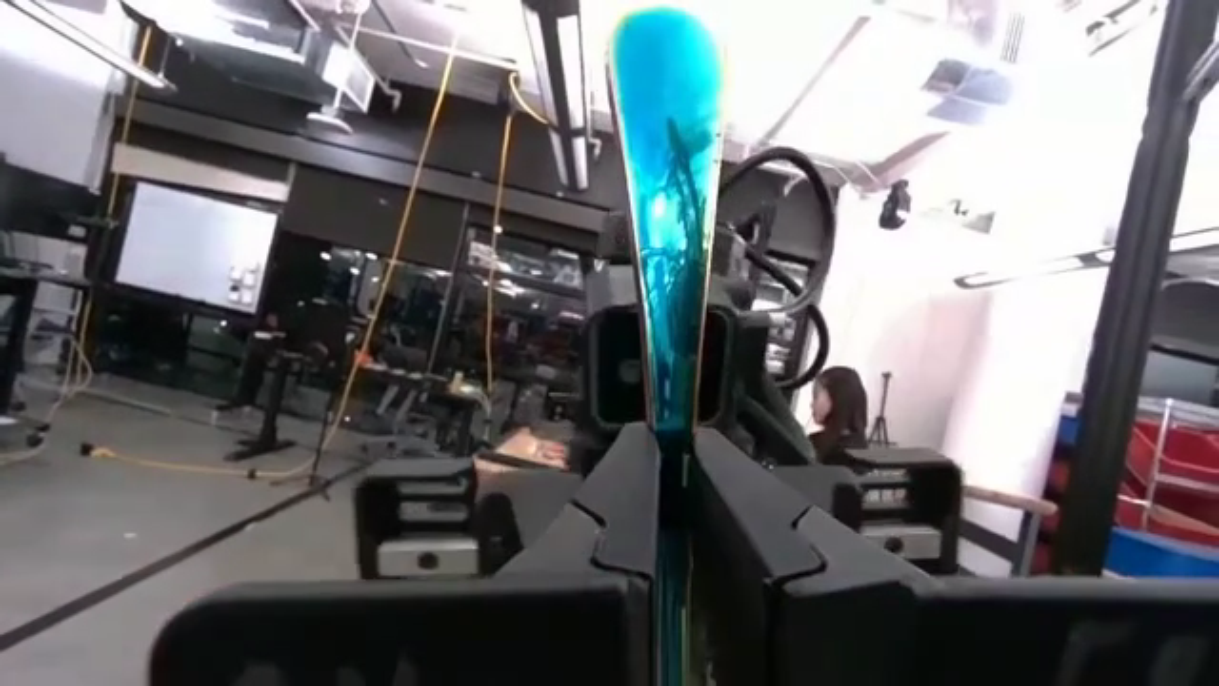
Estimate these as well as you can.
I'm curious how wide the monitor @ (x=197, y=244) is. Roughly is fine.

1.1 m or so.

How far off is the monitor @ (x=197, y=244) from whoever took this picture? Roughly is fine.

About 4.8 m.

